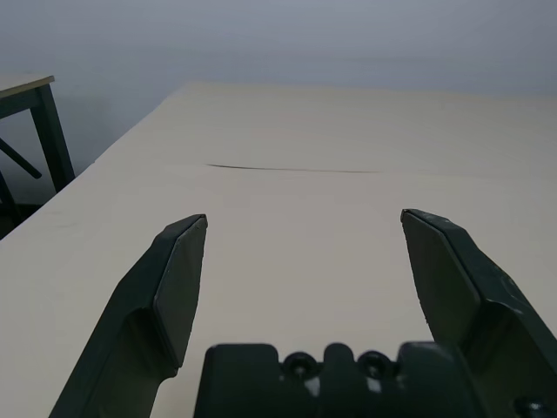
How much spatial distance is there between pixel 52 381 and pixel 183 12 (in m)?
0.846

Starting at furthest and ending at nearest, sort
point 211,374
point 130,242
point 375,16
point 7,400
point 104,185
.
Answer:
point 375,16
point 104,185
point 130,242
point 7,400
point 211,374

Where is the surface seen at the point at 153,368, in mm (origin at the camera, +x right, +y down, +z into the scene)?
(-32, 39, 84)

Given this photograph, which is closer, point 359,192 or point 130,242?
point 130,242

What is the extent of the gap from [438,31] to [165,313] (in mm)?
914

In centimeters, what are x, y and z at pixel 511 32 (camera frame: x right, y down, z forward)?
(52.3, -40.5, 77.4)

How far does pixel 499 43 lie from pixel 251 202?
76.5cm

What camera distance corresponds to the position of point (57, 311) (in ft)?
0.791

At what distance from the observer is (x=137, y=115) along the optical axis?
94.9 centimetres

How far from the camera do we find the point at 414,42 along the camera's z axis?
2.616 feet

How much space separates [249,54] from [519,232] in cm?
71.8

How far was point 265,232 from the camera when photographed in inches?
13.55

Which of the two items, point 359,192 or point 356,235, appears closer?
point 356,235

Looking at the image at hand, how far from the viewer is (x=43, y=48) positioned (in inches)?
33.72

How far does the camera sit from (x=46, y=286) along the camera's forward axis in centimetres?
26.4

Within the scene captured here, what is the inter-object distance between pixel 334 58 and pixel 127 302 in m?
0.868

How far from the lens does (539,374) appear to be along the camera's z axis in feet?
0.210

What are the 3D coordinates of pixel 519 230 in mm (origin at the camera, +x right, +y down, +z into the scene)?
(257, 22, 367)

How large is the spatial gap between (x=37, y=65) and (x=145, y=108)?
287mm

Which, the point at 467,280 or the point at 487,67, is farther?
the point at 487,67

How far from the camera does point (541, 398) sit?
0.063 meters

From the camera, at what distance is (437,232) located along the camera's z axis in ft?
0.316

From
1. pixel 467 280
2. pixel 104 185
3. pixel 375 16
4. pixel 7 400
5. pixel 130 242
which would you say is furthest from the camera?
pixel 375 16
